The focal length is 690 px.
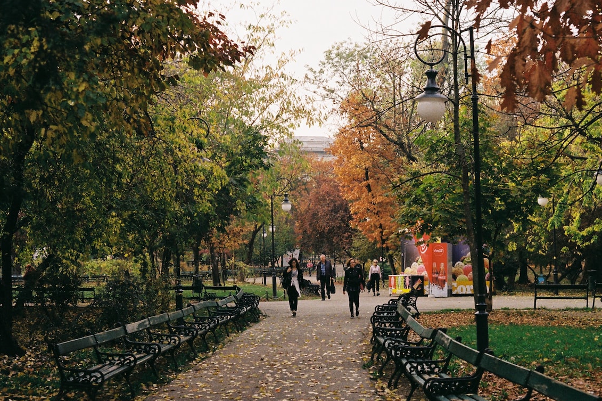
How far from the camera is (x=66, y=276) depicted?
15.6 meters

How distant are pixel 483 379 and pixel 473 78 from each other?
207 inches

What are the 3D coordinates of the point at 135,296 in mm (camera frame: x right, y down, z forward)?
(-3738, 2170, 15650)

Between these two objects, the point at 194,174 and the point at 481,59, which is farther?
the point at 481,59

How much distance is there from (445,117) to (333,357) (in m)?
9.63

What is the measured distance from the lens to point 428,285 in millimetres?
30509

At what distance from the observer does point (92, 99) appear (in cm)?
827

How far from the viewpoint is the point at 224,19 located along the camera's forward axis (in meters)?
12.1

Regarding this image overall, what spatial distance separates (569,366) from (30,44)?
28.4ft

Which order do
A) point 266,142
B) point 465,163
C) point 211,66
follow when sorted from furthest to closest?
point 266,142 > point 465,163 > point 211,66

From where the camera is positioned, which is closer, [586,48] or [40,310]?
[586,48]

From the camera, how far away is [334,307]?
24.5 metres

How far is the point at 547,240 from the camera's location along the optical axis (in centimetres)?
3800

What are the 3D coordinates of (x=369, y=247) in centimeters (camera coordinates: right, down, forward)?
(432, 298, 4364)

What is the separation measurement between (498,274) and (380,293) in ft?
30.2

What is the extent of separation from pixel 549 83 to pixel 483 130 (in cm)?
1338

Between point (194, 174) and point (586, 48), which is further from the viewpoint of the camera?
point (194, 174)

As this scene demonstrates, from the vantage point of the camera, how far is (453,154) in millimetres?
17267

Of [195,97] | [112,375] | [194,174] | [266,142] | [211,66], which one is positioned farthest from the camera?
[266,142]

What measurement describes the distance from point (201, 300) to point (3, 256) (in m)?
11.4

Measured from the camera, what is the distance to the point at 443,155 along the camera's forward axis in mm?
17328

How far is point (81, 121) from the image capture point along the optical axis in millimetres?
8880

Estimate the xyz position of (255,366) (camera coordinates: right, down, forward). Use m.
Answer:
(-0.75, 2.74, 11.40)
